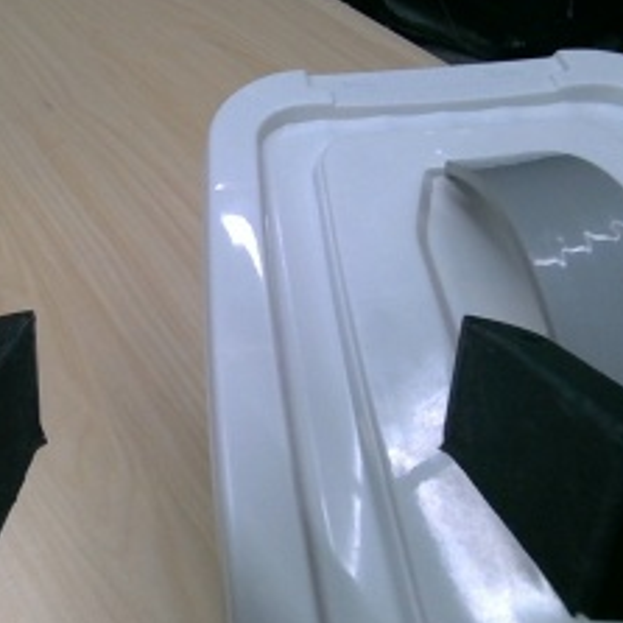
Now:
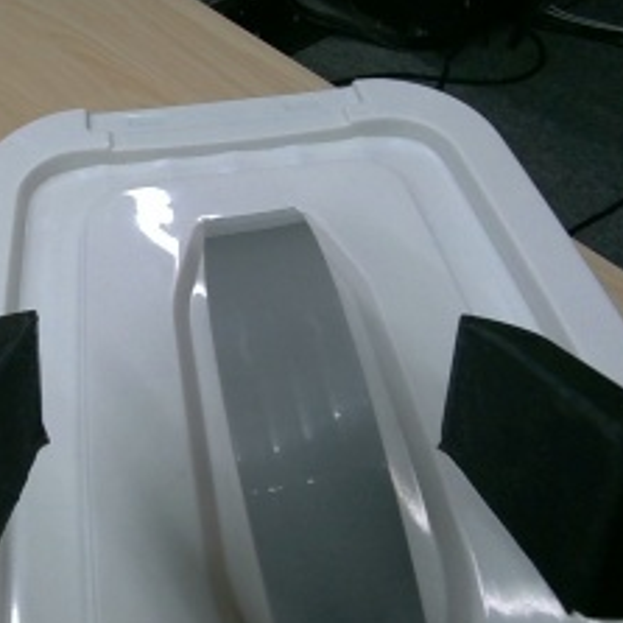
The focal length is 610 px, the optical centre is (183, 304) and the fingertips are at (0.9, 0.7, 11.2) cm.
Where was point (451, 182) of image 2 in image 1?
out of view
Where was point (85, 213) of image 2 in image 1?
[314, 159]
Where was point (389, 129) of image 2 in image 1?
[595, 95]
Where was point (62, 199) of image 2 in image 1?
[291, 147]
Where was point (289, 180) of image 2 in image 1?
[504, 136]
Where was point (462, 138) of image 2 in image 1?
out of view
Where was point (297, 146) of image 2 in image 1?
[506, 108]
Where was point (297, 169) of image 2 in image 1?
[510, 127]
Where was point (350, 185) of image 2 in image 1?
[566, 142]
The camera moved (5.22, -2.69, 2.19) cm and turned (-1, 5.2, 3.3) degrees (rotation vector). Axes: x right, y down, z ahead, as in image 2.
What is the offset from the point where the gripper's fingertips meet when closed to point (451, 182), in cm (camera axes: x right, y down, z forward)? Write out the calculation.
Same point in image 1: out of view, so can't triangulate
Estimated depth: about 19.1 cm
Right of the camera = (x - centre x) * depth / focal length = (451 - 183) * 19.1 / 610 = 8.4 cm
Down from the camera = (y - centre y) * depth / focal length = (182 - 304) * 19.1 / 610 = -3.8 cm
Offset = (right, down, depth) - fingertips = (8.4, -3.8, 19.1) - (0.9, 0.7, 11.2) = (7.5, -4.5, 7.9) cm
Would the fingertips close on that exact spot? no
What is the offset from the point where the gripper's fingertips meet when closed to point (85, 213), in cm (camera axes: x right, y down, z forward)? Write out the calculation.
Same point in image 1: (314, 159)
Lens distortion: small
Without the rotation = (314, 159) rotated by (1, -5.2, -3.3) degrees = (249, 144)
Disparity in x = 249 - 85 = 164 px
Pixels from centre = 249 - 183 = 66 px
Depth = (focal length * move right - pixels from centre * move ahead) / disparity = (610 * 5.22 - 66 * 2.19) / 164 = (3184.2 - 144.54) / 164 = 3039.66 / 164 = 18.5 cm
Right of the camera = (x - centre x) * depth / focal length = (85 - 183) * 18.5 / 610 = -3.0 cm
Down from the camera = (y - centre y) * depth / focal length = (213 - 304) * 18.5 / 610 = -2.8 cm
Offset = (right, down, depth) - fingertips = (-3.0, -2.8, 18.5) - (0.9, 0.7, 11.2) = (-3.9, -3.5, 7.3) cm
Would the fingertips close on that exact spot? no
